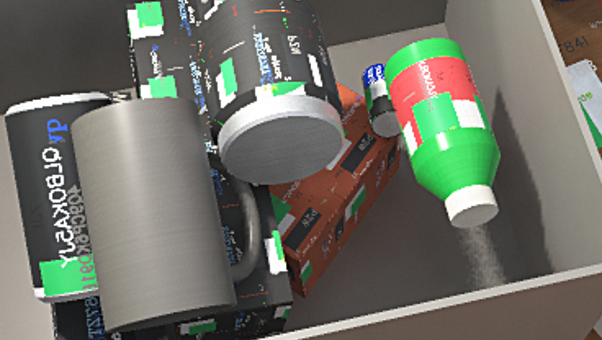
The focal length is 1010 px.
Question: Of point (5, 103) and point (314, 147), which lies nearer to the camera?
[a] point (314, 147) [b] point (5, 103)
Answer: [a]

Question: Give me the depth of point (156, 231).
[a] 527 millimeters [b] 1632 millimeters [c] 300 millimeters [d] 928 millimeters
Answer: [a]

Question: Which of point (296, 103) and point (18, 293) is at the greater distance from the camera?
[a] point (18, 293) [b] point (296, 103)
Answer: [a]

